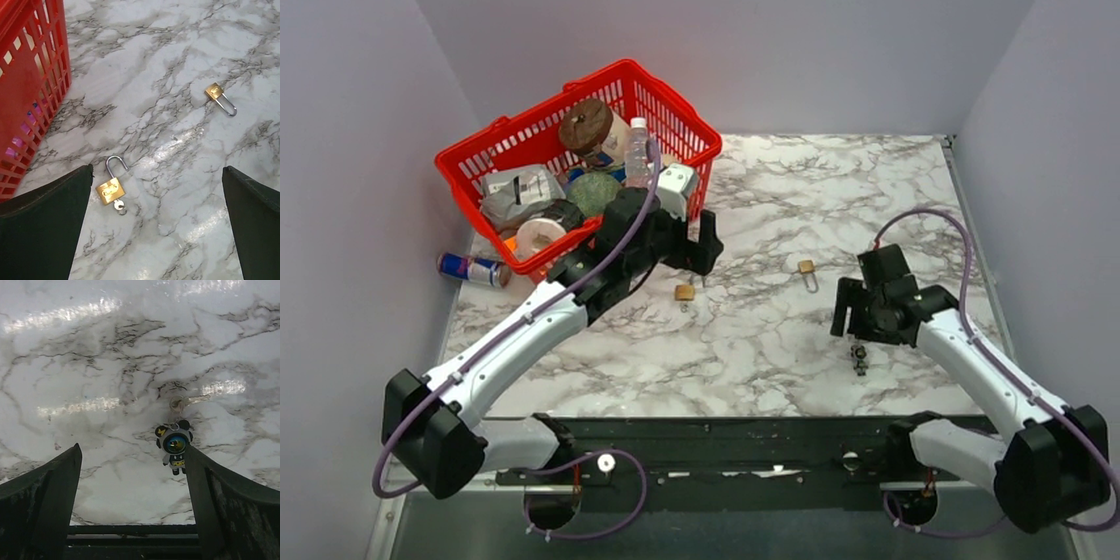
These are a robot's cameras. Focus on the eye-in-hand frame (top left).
Where's the small silver key at (119, 205) relative to the claw, left or right?
left
you're the gripper. is the brass padlock at (110, 190) less than 17 inches from your fingertips? Return a boolean.
true
Would moving the gripper 5 inches in its pointing direction leave it still before the small silver key at (119, 205)? Return a boolean.
false
